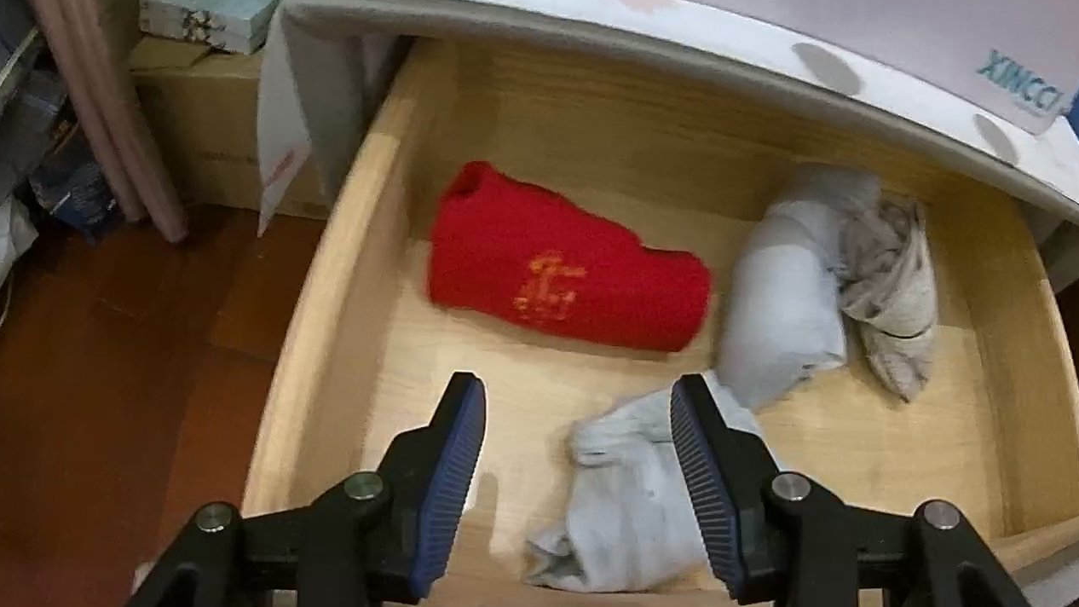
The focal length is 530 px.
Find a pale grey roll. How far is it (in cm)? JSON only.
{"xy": [781, 303], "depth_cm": 22.3}
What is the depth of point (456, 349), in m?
0.232
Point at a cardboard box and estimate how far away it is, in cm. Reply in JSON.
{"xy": [192, 117], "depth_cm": 44.7}
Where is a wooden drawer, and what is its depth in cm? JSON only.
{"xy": [312, 338], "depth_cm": 15.0}
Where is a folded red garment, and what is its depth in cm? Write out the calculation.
Location: (568, 283)
Edge pixels: (432, 226), (710, 298)
Size in pixels = sqrt((710 - 432)^2 + (298 - 226)^2) = 287 px
Actual size: about 12.4 cm
Distance from the camera = focal length * actual size / size in pixels = 530 * 12.4 / 287 = 22.9 cm
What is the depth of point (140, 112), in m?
0.380
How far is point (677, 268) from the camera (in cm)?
22.7
